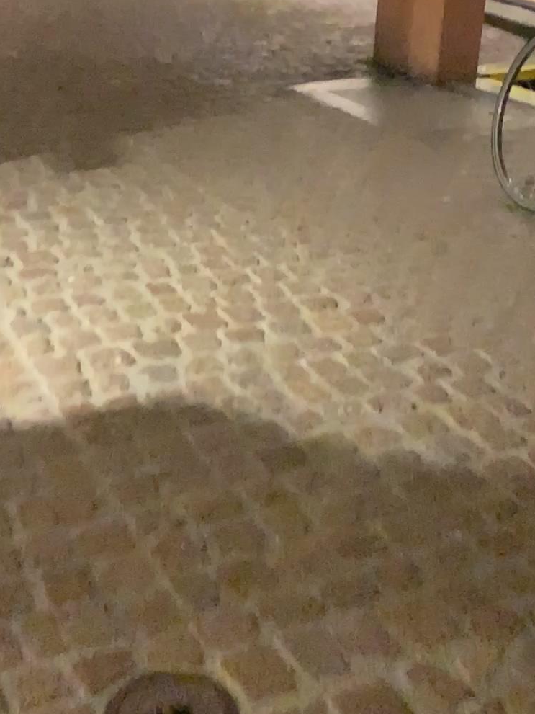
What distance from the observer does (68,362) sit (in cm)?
277

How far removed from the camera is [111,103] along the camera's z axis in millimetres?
4812

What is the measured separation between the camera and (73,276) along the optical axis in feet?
10.5

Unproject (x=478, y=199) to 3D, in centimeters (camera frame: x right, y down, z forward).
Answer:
(73, -54, 398)

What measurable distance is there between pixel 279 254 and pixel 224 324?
0.53 meters

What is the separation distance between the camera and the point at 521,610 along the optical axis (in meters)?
2.07

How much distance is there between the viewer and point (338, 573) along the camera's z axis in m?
2.12

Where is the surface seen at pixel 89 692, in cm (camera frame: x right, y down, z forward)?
(-27, 51, 182)

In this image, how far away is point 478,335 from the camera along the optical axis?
10.0ft

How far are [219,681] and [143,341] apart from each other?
1.20 m

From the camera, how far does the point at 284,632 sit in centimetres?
197

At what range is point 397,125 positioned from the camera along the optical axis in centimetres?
483

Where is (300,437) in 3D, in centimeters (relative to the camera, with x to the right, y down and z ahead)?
(7, 18, 254)

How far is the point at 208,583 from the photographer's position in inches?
81.5
